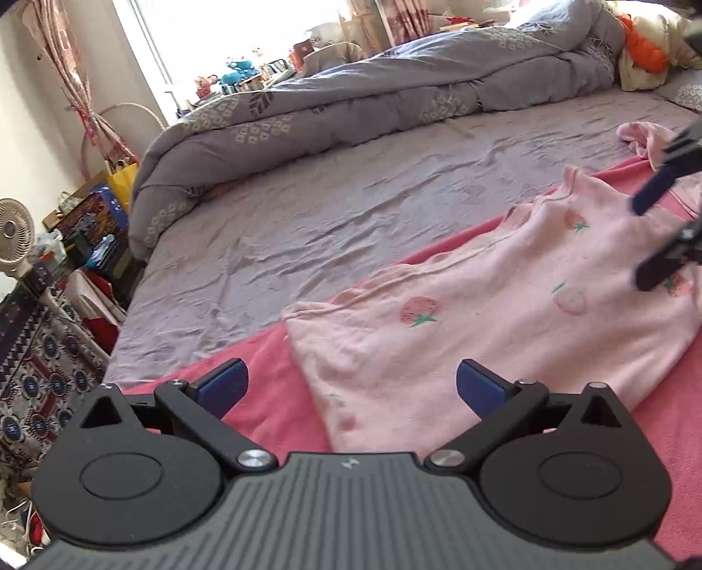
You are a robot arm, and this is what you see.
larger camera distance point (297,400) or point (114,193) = Point (114,193)
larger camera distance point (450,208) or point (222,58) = Point (222,58)
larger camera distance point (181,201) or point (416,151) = Point (181,201)
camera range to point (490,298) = 25.8 cm
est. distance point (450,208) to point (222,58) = 283.5 cm
